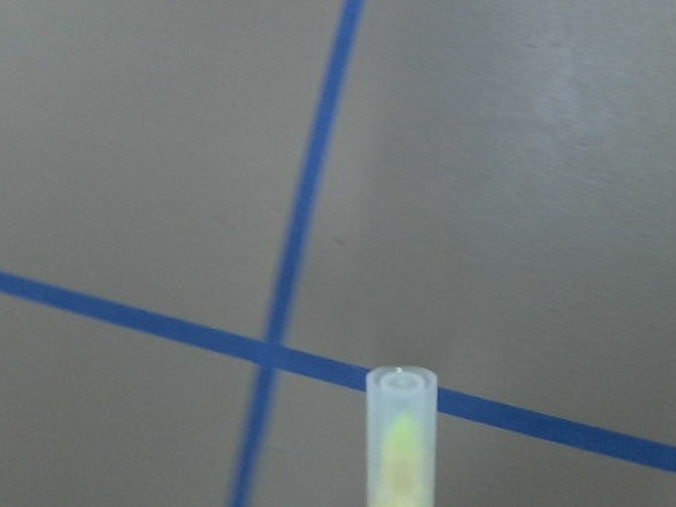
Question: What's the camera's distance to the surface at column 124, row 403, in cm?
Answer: around 29.8cm

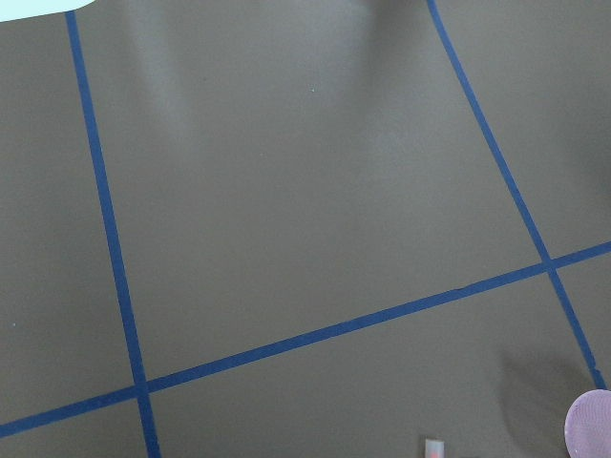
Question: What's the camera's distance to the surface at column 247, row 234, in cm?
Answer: around 42.5cm

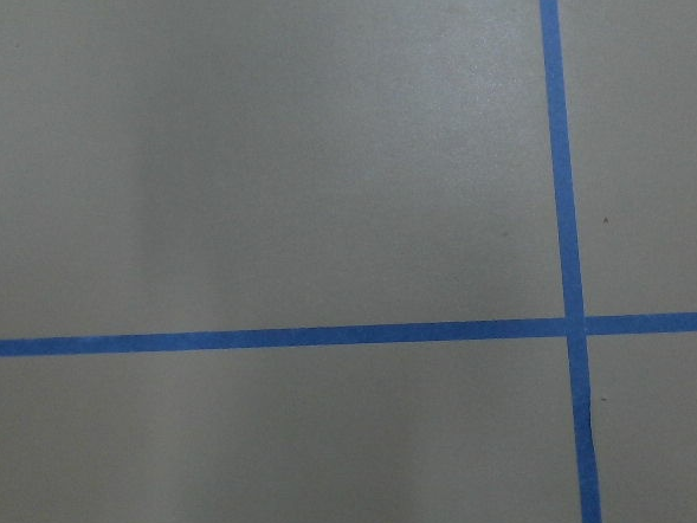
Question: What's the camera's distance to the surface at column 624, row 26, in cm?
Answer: around 31.0cm

